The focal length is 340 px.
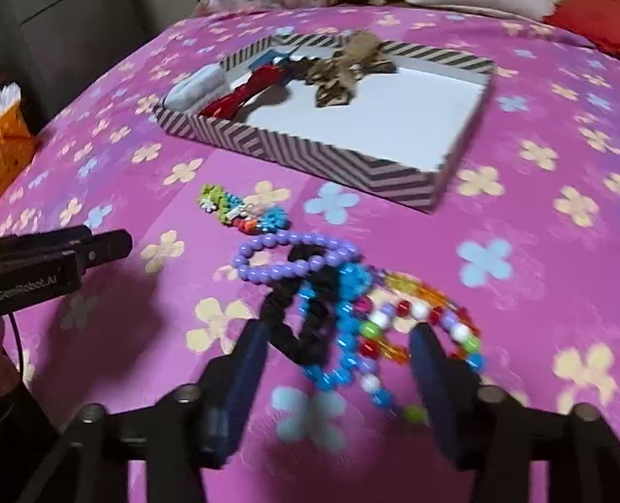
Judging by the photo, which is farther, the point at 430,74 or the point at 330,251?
the point at 430,74

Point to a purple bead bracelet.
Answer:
(289,257)

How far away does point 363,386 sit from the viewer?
0.154 m

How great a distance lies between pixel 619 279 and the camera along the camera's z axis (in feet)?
0.514

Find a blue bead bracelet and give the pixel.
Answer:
(345,338)

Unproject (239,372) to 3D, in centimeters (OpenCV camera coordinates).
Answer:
(-2.0, 3.4, 8.9)

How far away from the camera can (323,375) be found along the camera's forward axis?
165mm

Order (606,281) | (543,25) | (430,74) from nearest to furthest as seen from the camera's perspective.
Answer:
(606,281), (430,74), (543,25)

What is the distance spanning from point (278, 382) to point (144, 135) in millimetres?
368

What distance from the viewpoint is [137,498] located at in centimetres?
13.6

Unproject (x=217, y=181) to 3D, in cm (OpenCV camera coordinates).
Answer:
(-8.4, -6.2, 29.1)

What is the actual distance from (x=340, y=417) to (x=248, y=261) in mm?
119

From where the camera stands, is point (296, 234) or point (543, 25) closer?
point (296, 234)

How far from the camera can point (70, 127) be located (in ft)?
1.698

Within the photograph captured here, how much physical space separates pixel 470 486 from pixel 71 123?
795 mm

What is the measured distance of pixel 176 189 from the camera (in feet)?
0.976

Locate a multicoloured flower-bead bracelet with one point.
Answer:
[245, 208]

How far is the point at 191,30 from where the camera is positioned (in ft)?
2.280

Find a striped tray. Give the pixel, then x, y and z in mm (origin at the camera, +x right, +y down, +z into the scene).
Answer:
[305, 156], at (-4, -73, 252)

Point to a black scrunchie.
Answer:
(303, 310)

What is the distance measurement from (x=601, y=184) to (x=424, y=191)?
6.92 inches

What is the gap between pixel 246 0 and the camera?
30.93 inches
